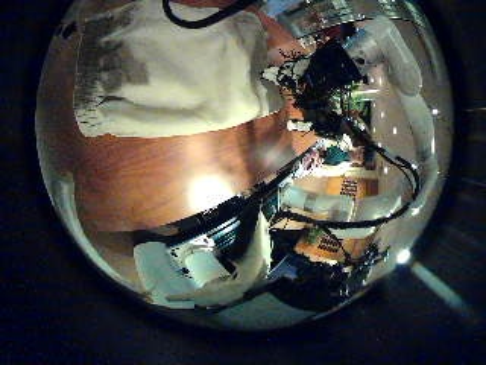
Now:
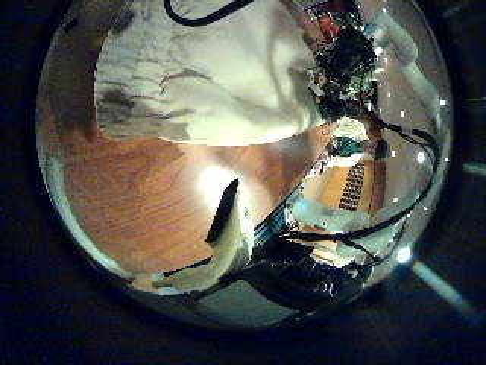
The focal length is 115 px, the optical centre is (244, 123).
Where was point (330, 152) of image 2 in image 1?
[316, 158]
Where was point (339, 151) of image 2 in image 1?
[328, 160]
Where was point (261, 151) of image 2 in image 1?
[264, 125]
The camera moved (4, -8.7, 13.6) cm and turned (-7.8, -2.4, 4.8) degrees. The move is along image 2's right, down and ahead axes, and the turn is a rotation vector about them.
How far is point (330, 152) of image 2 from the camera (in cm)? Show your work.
Same point in image 1: (316, 158)
Lens distortion: too large to triangulate
Estimated depth ≈ 75.5 cm
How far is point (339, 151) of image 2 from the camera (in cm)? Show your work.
Same point in image 1: (328, 160)
Lens distortion: too large to triangulate
Estimated depth ≈ 92.0 cm
